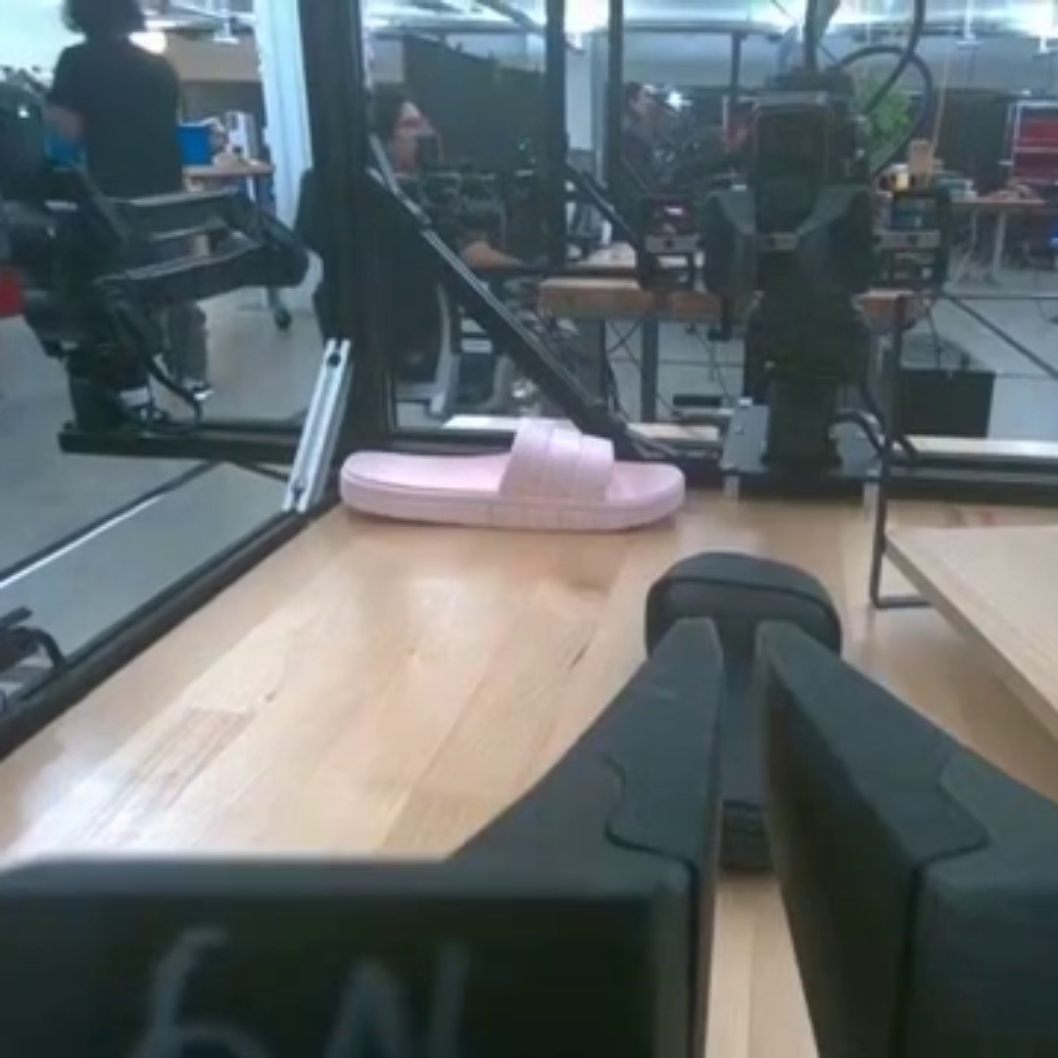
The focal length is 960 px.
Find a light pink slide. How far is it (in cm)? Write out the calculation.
Position in the image: (551, 486)
Edge pixels: (345, 466), (683, 482)
Size in the image = √((683 − 345)² + (482 − 466)²) = 338 px
True size ≈ 24.8 cm
Depth = focal length × true size ÷ size in the image = 960 × 24.8 ÷ 338 = 70.4 cm
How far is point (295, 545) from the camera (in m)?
0.643
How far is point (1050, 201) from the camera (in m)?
4.258
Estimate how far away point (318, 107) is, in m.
0.698
